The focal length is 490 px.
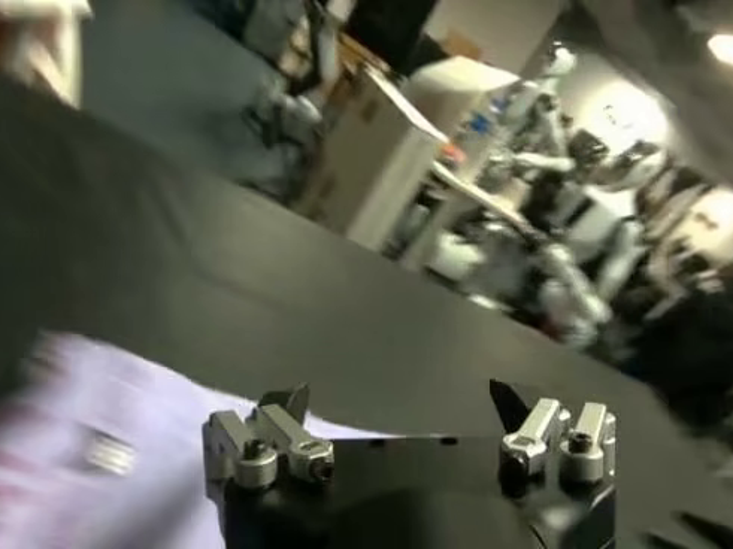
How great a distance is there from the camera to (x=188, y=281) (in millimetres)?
405

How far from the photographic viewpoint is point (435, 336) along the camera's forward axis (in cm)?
55.8

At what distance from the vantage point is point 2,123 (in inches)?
17.56

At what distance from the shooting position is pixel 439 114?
2558mm

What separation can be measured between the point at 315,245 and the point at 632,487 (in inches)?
17.45

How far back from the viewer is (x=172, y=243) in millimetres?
435

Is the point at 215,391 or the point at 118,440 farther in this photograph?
the point at 215,391

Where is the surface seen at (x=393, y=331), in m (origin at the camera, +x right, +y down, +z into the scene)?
(0.029, 0.060, 0.517)

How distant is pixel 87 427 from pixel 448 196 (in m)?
1.43

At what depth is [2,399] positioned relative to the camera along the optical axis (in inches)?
9.81

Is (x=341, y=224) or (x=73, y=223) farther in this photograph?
(x=341, y=224)

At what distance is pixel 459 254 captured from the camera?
316.5 centimetres

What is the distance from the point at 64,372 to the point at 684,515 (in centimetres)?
61.0

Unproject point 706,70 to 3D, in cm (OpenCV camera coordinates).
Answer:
(311.8, -186.4, 435.8)

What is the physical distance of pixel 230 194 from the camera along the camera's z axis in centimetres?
56.7

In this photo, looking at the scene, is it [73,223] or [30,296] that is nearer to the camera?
[30,296]

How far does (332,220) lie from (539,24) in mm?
4588

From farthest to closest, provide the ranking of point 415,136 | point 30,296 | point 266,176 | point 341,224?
point 266,176 > point 341,224 > point 415,136 > point 30,296

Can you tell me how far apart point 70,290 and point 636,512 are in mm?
545

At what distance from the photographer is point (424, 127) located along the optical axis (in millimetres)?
1373

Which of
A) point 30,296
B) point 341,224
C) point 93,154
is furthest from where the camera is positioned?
point 341,224

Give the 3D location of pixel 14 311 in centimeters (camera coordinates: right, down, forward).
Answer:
(-20.9, 2.2, 29.7)

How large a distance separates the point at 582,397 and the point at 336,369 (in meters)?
0.39
